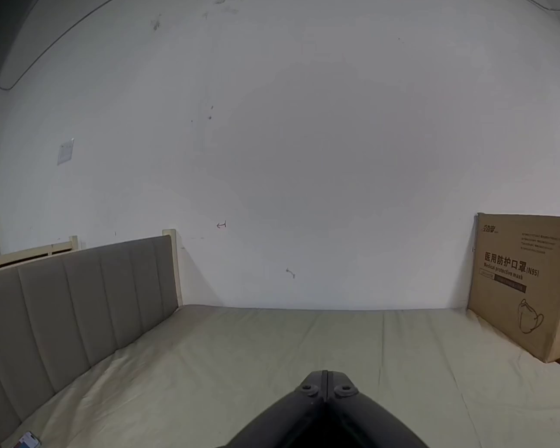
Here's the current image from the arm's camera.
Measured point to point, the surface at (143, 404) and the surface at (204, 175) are 99.5 centimeters apart.
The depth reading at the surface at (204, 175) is 118.4 centimeters.
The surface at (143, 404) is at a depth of 42.8 centimeters.
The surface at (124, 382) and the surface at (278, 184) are 96.1 centimeters apart.
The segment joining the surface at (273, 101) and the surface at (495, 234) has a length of 120.3 centimeters.
